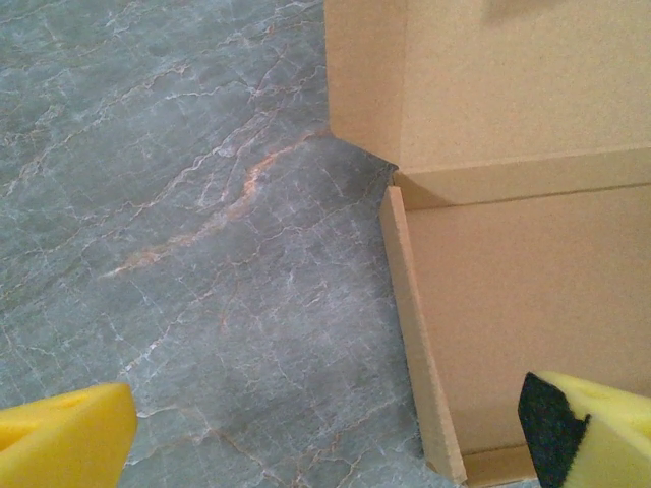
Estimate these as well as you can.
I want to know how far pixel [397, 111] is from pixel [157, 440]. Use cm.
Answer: The 3D distance between pixel [397, 111] and pixel [157, 440] comes to 20.5 cm.
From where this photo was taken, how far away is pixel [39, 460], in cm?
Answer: The depth of pixel [39, 460] is 6.5 cm.
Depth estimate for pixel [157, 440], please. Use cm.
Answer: Measured from the camera, pixel [157, 440] is 20.4 cm away.
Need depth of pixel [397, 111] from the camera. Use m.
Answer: The camera is separated from pixel [397, 111] by 0.192 m.
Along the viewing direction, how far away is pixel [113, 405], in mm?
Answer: The camera sees pixel [113, 405] at a depth of 86 mm.
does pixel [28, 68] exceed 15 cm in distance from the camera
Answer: yes
